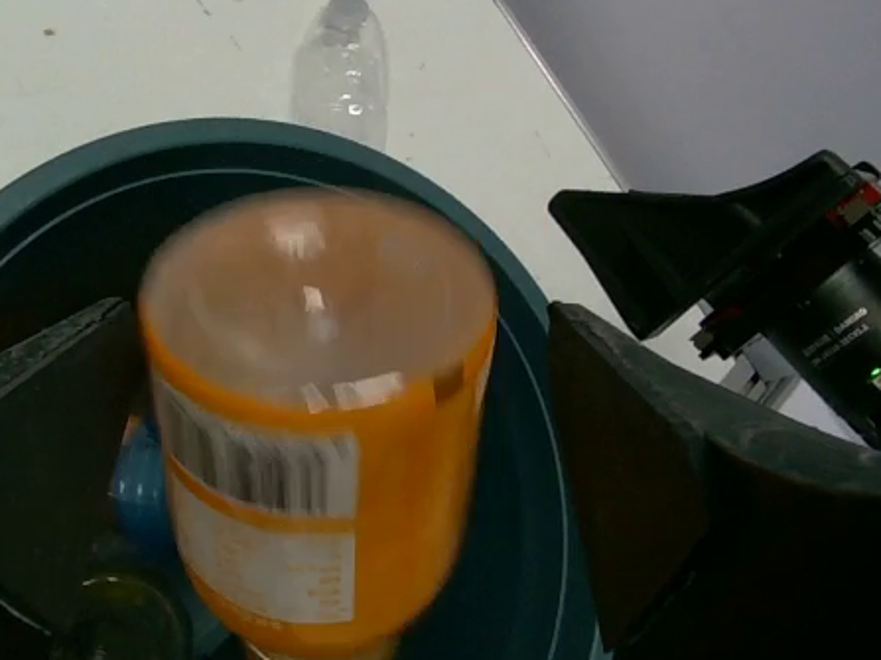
Question: How far are the fingers' ends from the orange-filled bottle, in cm?
Answer: roughly 3.7 cm

